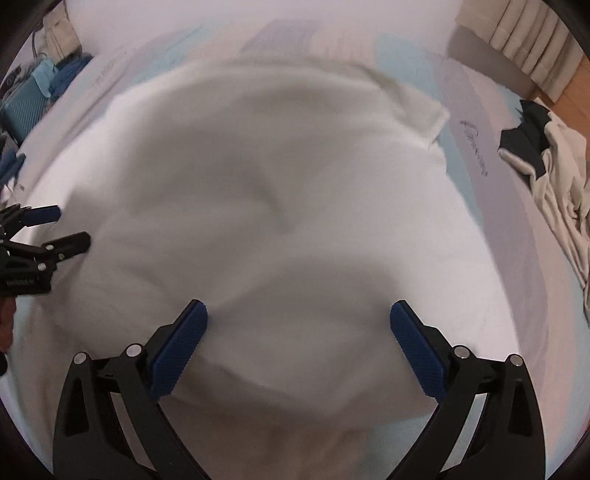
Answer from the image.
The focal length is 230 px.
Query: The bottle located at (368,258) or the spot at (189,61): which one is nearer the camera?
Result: no bottle in this image
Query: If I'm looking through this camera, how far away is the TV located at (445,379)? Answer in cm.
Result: TV not visible
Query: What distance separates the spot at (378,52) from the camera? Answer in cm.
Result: 35.5 cm
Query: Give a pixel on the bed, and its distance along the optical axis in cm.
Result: (476,177), 26.0 cm
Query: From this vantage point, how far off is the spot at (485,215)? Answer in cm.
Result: 23.1 cm
